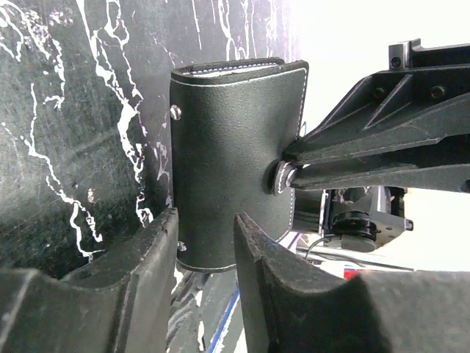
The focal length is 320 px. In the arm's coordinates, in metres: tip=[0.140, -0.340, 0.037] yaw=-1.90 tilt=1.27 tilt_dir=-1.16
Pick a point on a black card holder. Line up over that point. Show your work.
Black card holder: at (235, 98)
Going straight down, the gripper lands at: (201, 216)
Offset right in the image ≈ -0.006 m (measured in the arm's xy plane; from this camera angle, the point appears right of the landing spot)
Offset up in the image ≈ 0.053 m
Image right, in the arm's axes = (cos(yaw), sin(yaw)) = (cos(-1.90), sin(-1.90)) = (-0.323, -0.946)
Image up, in the arm's axes = (-sin(yaw), cos(yaw)) = (0.946, -0.323)
Move = offset right * image right + offset up * image up = -0.006 * (-0.323, -0.946) + 0.053 * (0.946, -0.323) = (0.052, -0.011) m
Target = tip + move = (0.140, -0.340) + (0.052, -0.011) = (0.192, -0.351) m
Length of the move = sqrt(0.052^2 + (-0.011)^2) = 0.053 m
Lined up to begin with (within 0.02 m)? 0.053 >= 0.02, so no
